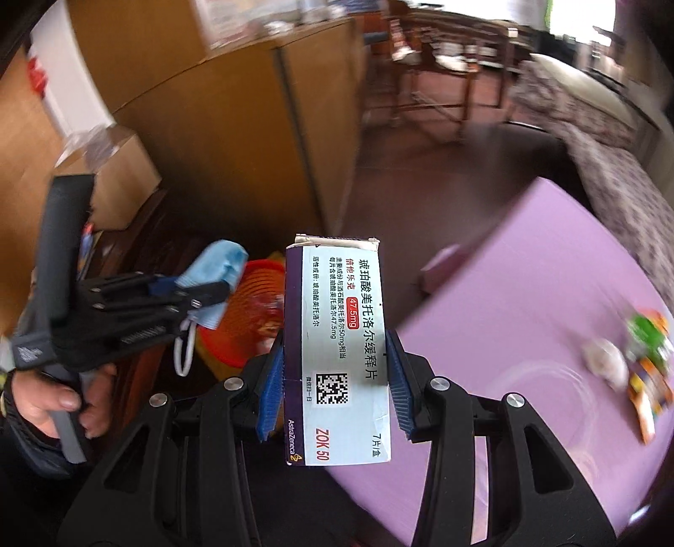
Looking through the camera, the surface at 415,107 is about 128.5 cm away.
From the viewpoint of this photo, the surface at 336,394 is 10.2 cm away.
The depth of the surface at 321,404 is 9.9 cm.
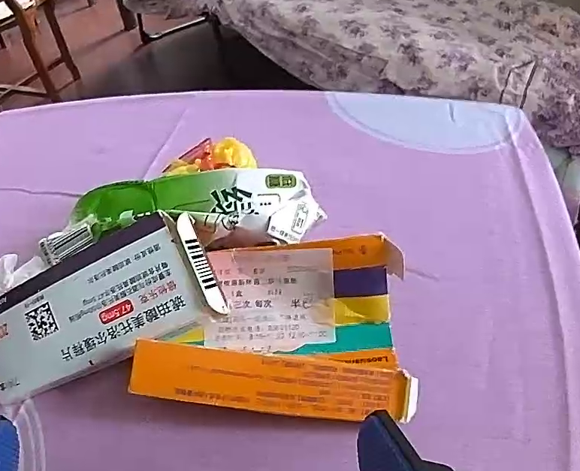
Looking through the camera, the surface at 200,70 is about 152.7 cm away.
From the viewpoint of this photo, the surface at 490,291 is 21.0 cm away.
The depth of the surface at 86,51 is 185.2 cm.
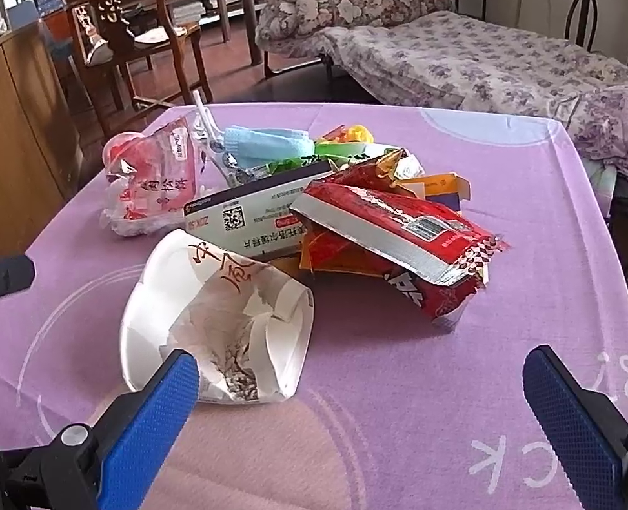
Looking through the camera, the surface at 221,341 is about 18.9 cm away.
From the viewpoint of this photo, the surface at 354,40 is 112.3 cm away.
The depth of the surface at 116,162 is 23.7 cm.
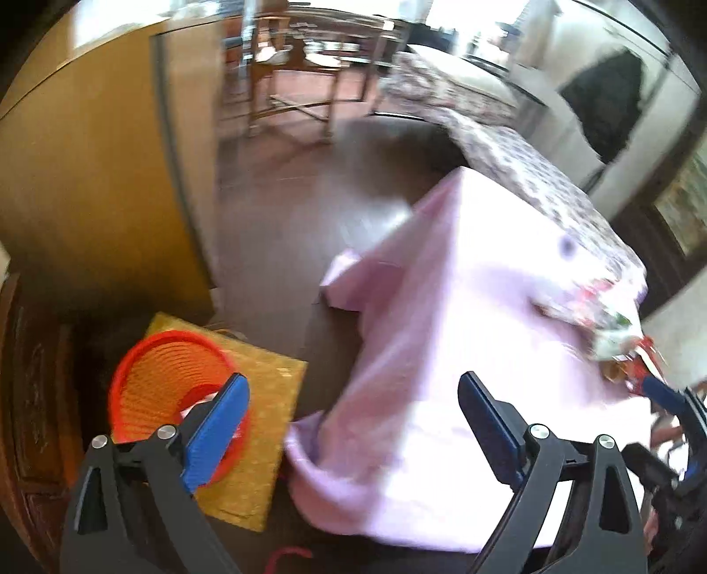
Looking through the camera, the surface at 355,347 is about 74.1 cm away.
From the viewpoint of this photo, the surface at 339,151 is 123.0 cm away.
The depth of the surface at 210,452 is 7.1 cm.
